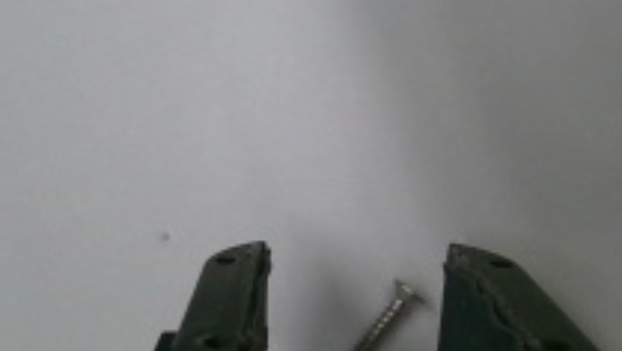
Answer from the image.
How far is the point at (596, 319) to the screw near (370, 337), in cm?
The screw near (370, 337) lies at a distance from the point at (596, 319) of about 4.0 centimetres.

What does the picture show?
Two dark gripper fingers sit either side of a metal screw on a plain, light grey surface.

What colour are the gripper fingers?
Dark grey or black

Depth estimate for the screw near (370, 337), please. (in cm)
The camera sees the screw near (370, 337) at a depth of 11.7 centimetres.

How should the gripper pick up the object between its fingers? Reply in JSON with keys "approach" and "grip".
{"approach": "move down over the screw so its shaft lies between the two fingers", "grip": "close gently across the shaft, avoiding the pointed end"}

